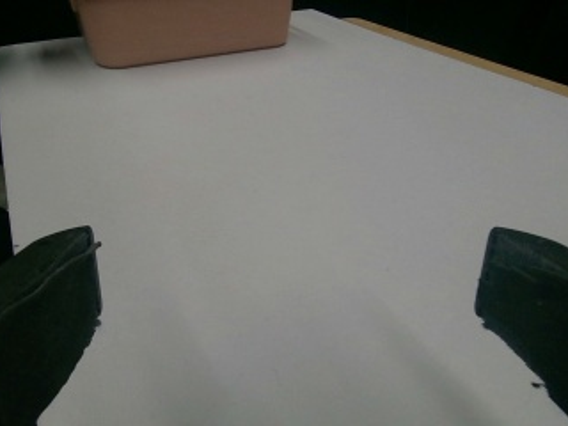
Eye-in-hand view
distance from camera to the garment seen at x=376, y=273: Not in this picture.
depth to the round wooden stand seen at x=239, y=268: Round wooden stand not visible.
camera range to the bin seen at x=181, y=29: 16.9 inches.
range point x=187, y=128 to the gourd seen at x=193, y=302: Can't see any gourd.
